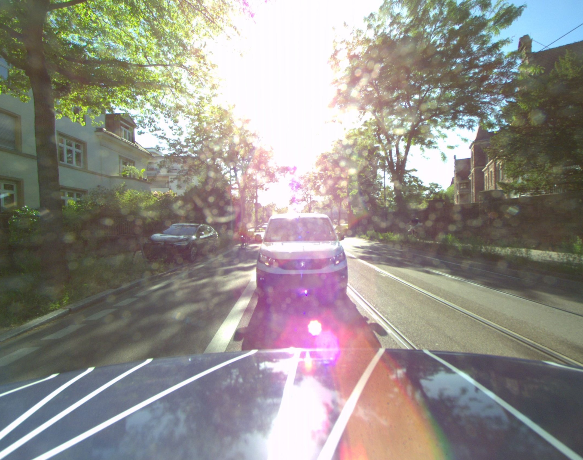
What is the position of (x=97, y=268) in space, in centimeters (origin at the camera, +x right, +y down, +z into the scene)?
(-542, 106, 714)

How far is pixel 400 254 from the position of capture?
40.1ft

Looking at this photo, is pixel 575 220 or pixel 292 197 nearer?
pixel 575 220

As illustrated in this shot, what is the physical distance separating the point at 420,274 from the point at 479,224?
8420mm

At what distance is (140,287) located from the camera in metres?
6.94

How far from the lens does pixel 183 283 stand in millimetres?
7461

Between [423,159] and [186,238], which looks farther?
[423,159]

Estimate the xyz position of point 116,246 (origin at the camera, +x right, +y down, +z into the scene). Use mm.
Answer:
(-8347, 754, 12167)

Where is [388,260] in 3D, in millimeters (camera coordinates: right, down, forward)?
(4213, 1292, 10540)

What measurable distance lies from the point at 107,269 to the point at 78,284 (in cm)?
221

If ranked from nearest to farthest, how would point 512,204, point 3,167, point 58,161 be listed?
point 512,204, point 3,167, point 58,161

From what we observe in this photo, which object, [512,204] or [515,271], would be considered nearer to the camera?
[515,271]

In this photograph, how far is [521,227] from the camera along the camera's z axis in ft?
35.1

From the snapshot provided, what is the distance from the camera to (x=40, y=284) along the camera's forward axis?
6026 millimetres

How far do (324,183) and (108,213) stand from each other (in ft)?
140

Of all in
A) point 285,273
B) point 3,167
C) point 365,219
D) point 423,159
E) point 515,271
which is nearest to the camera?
point 285,273

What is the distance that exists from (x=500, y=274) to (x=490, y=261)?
3.89ft

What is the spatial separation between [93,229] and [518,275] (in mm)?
15580

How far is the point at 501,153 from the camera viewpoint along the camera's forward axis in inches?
584

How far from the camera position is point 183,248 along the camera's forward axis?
980 cm

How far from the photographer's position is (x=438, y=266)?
8.81 metres

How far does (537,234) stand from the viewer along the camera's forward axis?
998 centimetres

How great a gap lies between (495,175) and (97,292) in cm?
5372
